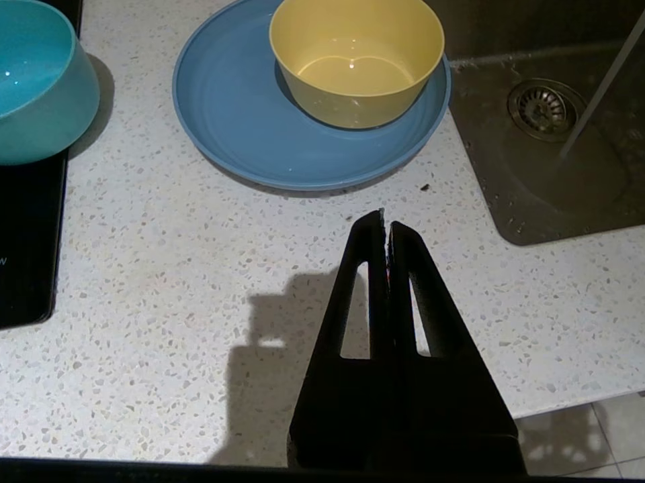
Question: From the camera, how far is the point at <357, 29>?
Answer: ~13.5 inches

Question: Need depth of the point at <573, 97> from the camera.
Answer: ~24.6 inches

Question: In this picture, how far from the camera is the point at <599, 200>?
Answer: ~21.6 inches

Question: For this photo, is the point at <138, 212> or the point at <106, 449> closer to the camera?
Answer: The point at <106, 449>

Question: Is the point at <520, 312> nearer than 20 inches to the camera or not?
Answer: Yes

Question: Estimate the real-world distance between the point at <220, 449> and the point at <138, 212>.
Answer: ~6.3 inches

Question: From the point at <573, 97>, how far is the point at <106, 449>?
Answer: ~27.6 inches

